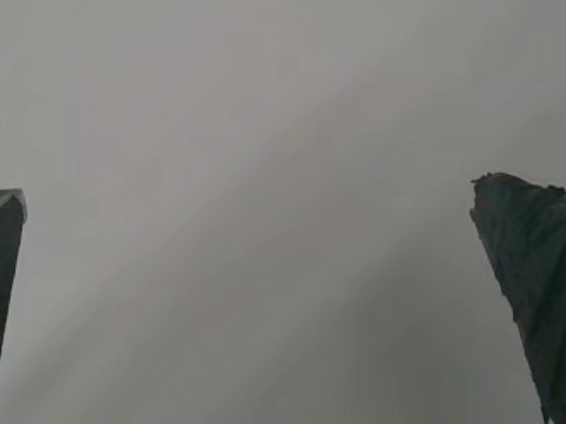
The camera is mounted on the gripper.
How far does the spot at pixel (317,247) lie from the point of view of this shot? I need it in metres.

0.156 m

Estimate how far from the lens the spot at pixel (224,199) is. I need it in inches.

6.6 in

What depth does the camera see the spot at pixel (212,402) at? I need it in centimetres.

14.2 cm

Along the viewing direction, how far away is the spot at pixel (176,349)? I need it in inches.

5.9 in

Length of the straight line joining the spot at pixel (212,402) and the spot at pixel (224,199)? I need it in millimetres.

49 mm

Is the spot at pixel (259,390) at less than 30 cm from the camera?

Yes

